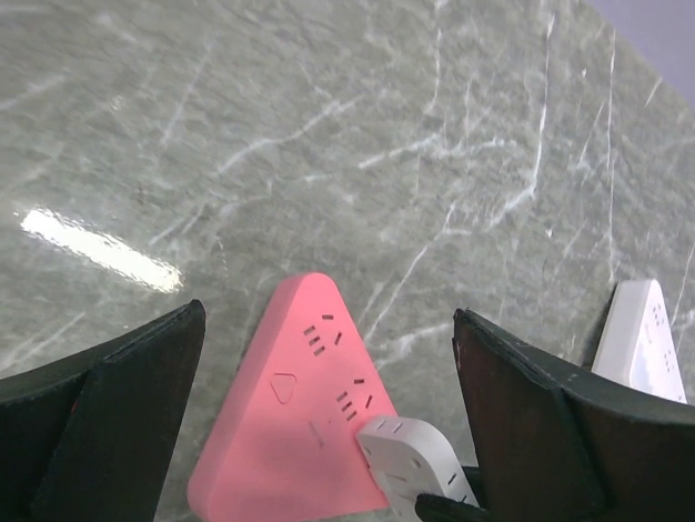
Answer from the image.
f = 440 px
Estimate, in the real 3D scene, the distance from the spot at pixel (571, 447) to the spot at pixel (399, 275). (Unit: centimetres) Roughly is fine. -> 24
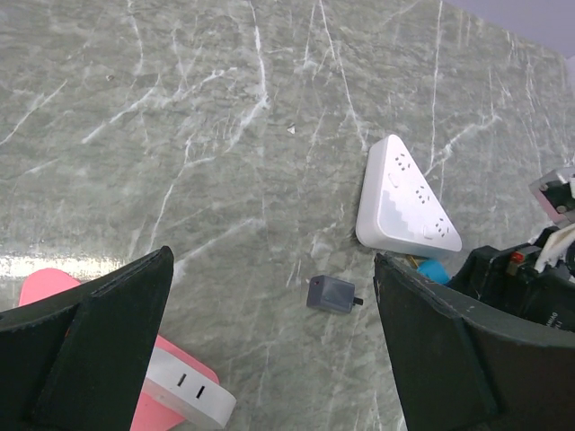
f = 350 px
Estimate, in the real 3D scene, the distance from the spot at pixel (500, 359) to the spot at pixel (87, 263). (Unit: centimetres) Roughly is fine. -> 28
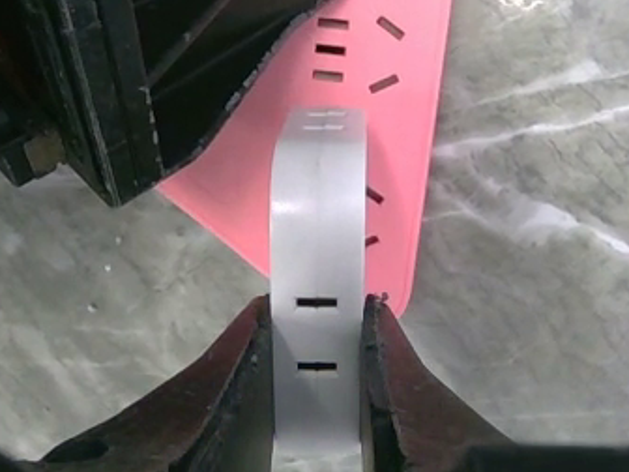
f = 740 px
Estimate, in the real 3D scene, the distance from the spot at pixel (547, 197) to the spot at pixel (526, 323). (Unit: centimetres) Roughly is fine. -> 4
